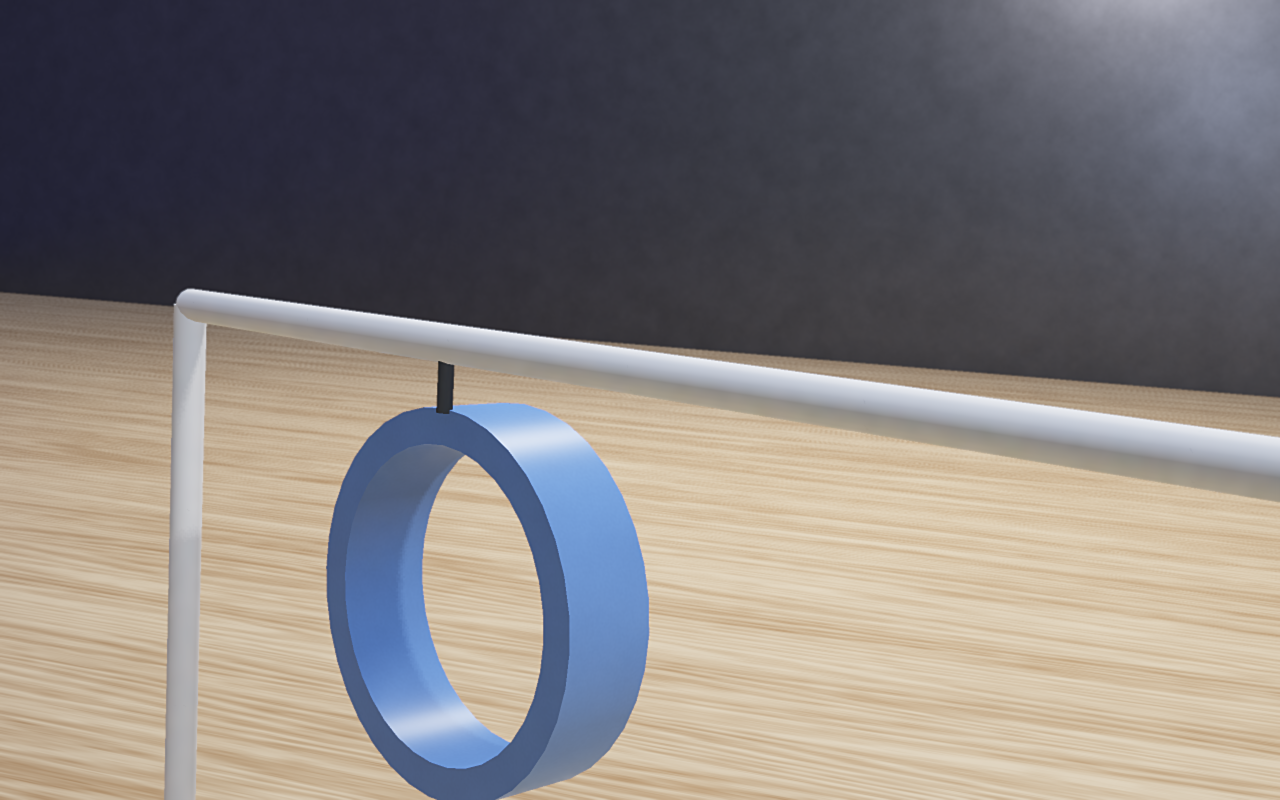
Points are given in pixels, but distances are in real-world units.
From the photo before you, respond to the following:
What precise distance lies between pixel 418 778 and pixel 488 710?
436mm

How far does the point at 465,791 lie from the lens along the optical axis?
34.6cm

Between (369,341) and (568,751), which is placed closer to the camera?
(568,751)

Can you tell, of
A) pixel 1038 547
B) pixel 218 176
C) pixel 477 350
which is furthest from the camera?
pixel 218 176

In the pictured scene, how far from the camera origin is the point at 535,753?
0.328 meters

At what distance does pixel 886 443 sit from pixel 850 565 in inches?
29.70

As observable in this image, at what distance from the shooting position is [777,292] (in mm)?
3217

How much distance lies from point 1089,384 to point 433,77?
1.609 m

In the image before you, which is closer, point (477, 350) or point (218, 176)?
point (477, 350)

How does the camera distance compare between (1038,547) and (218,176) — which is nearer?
(1038,547)

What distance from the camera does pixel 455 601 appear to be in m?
1.010

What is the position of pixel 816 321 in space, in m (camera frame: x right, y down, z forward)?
(0.376, -0.167, 3.194)

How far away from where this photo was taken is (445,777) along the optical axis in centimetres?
35.2

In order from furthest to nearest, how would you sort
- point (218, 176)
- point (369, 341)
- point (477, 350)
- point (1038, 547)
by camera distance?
point (218, 176), point (1038, 547), point (369, 341), point (477, 350)

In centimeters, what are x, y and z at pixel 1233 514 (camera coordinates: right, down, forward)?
(60.6, 11.7, 153.1)

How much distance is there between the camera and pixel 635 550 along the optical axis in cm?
33.5

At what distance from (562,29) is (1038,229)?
1.128 metres

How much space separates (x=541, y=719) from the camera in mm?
326

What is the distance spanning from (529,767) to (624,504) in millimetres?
62

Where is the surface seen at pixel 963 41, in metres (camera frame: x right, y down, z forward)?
(0.656, -0.727, 3.041)

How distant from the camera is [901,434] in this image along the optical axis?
252 millimetres

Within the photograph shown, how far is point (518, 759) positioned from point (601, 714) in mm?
21

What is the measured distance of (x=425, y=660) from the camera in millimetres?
389
